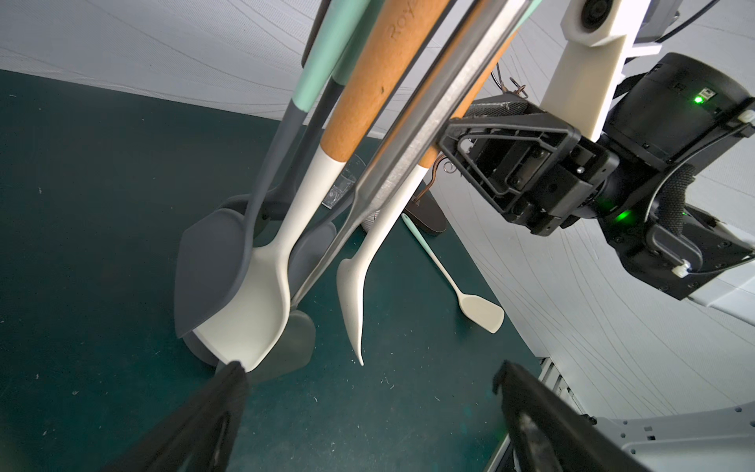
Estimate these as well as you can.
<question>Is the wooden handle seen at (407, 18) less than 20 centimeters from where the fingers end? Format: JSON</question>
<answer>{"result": true}</answer>
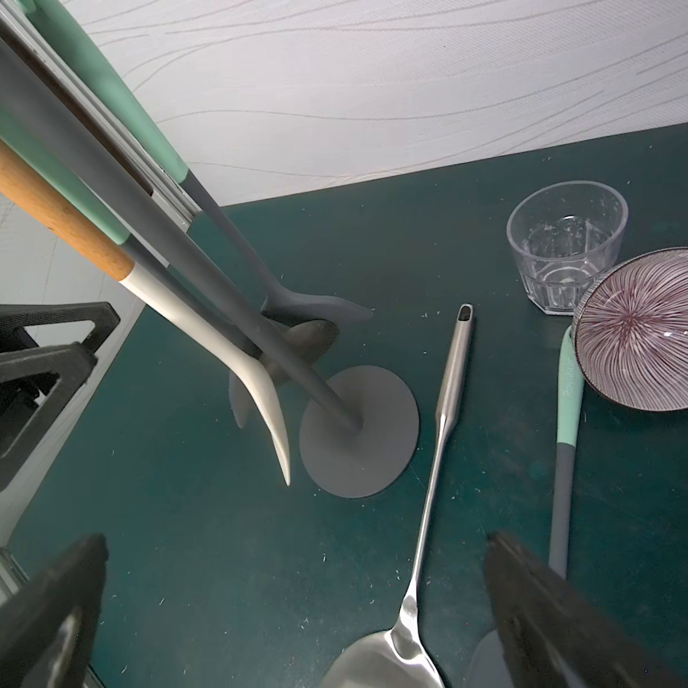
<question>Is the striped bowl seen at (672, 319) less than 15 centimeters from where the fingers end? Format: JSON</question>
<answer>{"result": false}</answer>
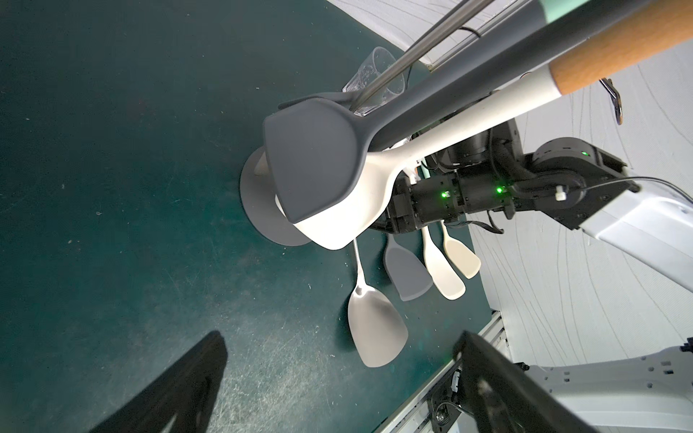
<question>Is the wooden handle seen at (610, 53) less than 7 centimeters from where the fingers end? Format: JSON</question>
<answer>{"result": false}</answer>
